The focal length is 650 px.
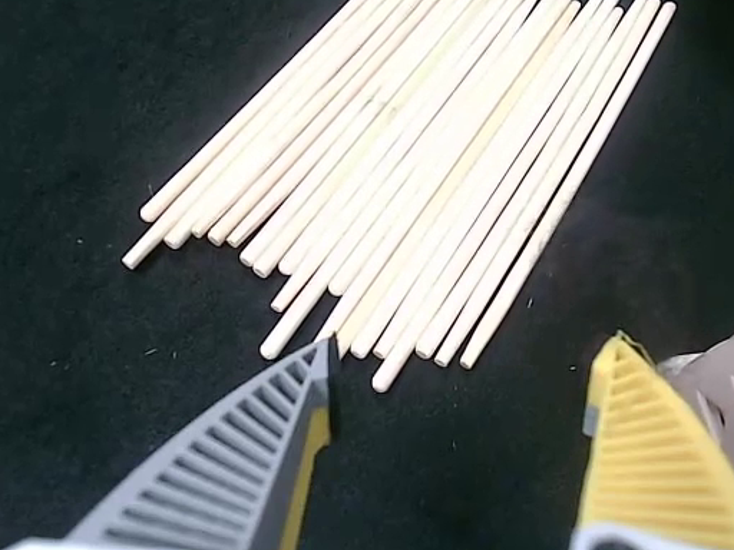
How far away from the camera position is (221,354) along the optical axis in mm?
195

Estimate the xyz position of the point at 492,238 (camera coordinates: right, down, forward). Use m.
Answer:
(0.042, -0.012, 0.218)

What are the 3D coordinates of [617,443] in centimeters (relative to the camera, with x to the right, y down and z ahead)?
(4.2, 2.8, 11.0)

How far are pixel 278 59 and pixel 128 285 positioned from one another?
101mm

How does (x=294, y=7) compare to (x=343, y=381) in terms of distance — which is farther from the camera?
(x=294, y=7)

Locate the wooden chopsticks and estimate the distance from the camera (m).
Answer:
(415, 151), 0.228 m

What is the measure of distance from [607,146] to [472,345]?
0.317 ft

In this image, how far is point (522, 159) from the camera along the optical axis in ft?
0.76

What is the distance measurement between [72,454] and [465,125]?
0.538 feet

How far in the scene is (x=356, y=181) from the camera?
0.724ft

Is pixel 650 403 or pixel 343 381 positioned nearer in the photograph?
pixel 650 403

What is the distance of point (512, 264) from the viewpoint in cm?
21.6

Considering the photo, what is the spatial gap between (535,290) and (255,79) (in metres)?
0.12

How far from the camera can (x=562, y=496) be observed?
0.19m

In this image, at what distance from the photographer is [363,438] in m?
0.19

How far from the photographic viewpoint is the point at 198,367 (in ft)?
0.64

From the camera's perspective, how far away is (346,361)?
0.650 feet
